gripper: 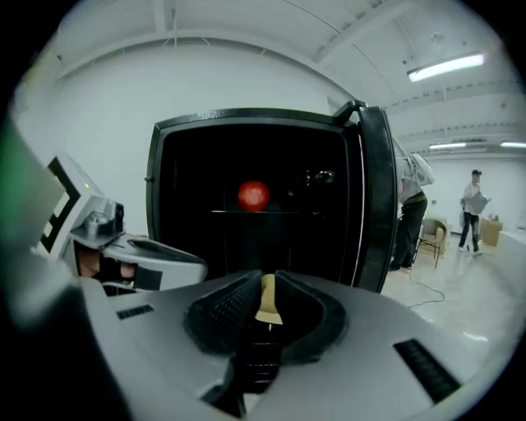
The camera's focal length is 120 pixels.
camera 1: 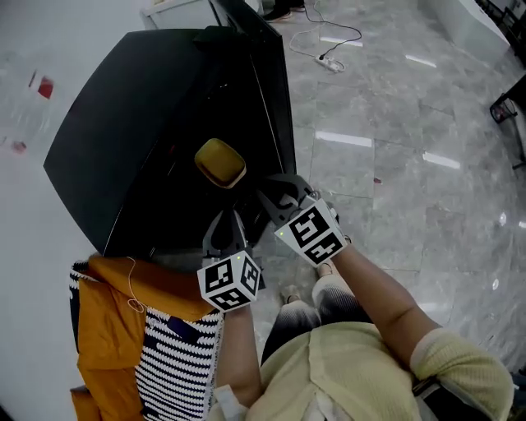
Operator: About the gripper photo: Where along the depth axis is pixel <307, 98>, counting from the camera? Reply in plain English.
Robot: Measured from the camera, pixel <307, 98> is 1.121 meters away.
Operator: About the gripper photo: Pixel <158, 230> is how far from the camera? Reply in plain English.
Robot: Pixel <158, 230> lies at roughly 0.171 meters from the camera.
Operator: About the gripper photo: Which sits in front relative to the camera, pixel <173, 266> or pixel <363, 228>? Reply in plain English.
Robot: Between pixel <173, 266> and pixel <363, 228>, the one that comes first in depth is pixel <173, 266>.
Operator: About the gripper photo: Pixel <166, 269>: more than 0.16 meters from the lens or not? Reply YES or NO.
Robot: NO
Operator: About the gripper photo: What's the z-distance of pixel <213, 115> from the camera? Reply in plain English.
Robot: From where the picture was taken, pixel <213, 115> is about 0.159 meters away.
